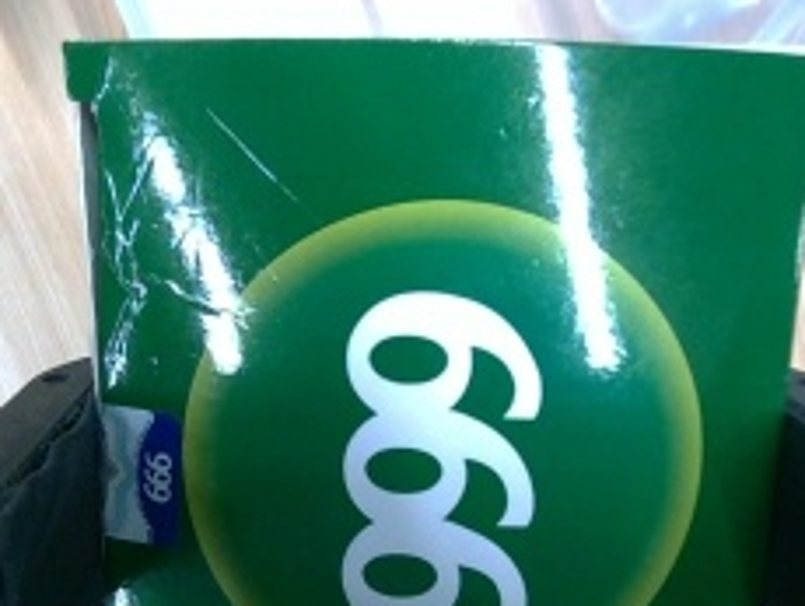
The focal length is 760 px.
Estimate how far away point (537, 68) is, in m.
0.071
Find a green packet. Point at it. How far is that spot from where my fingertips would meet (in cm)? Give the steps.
Where the fingertips would meet: pixel (408, 390), depth ≈ 11.2 cm
Green packet: pixel (446, 243), depth ≈ 7.4 cm
Forward = object depth − fingertip depth = 7.4 − 11.2 = -3.8 cm
Right of the fingertips ≈ 0.1 cm
Down from the fingertips ≈ -1.6 cm
Total distance = √(forward² + right² + down²) = √((-3.8)² + 0.1² + (-1.6)²) = 4.1 cm
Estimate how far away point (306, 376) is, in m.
0.076
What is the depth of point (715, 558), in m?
0.080
